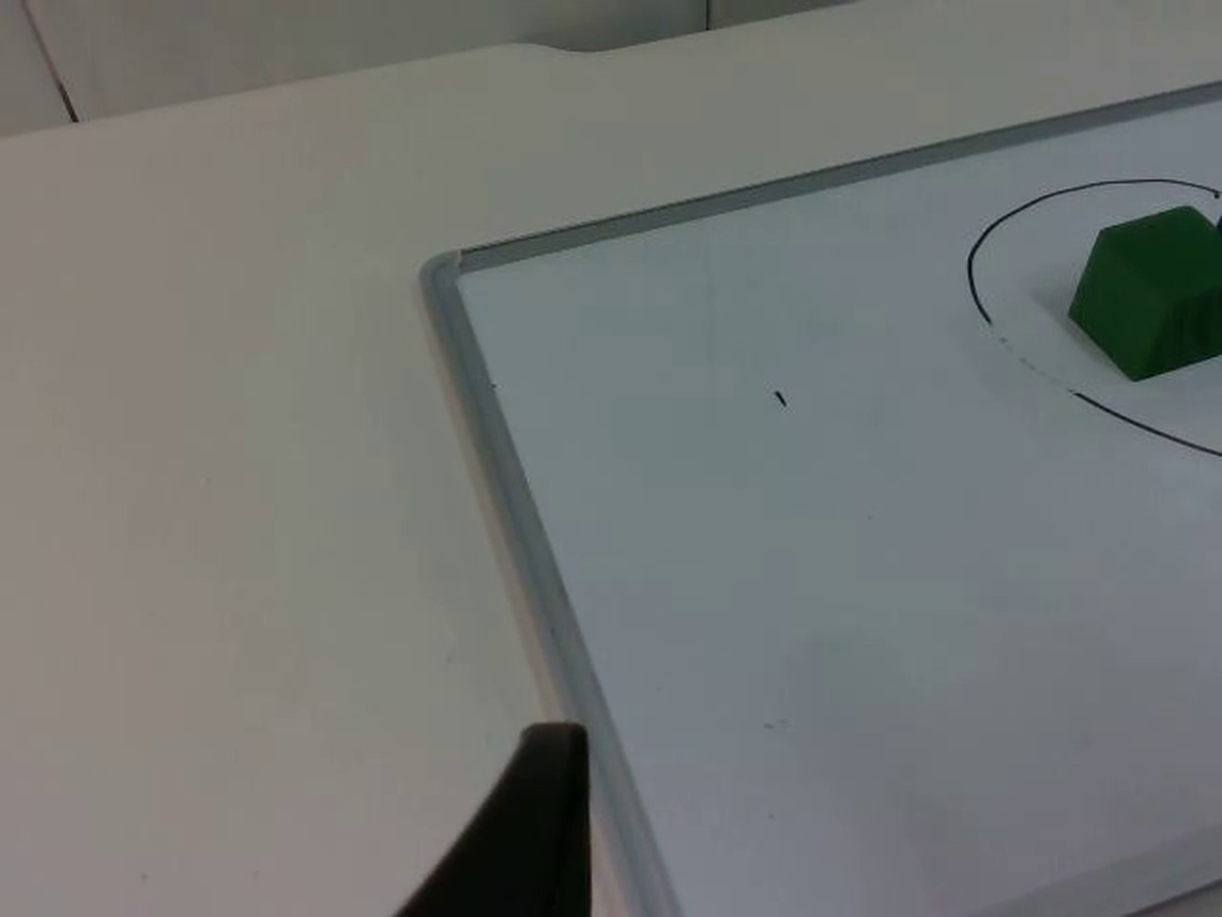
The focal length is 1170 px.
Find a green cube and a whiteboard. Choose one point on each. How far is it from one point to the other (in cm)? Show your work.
Green cube: at (1148, 304), depth: about 49.5 cm
Whiteboard: at (871, 558), depth: about 46.1 cm
Difference in the image plane: about 16.1 cm
Depth difference = 49.5 - 46.1 = 3.4 cm
Straight-line distance = sqrt(difference in the image plane^2 + depth difference^2) = sqrt(16.1^2 + 3.4^2) = 16.5 cm
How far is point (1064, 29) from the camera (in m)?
0.727
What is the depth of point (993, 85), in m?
0.688
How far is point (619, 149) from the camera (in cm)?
65.5
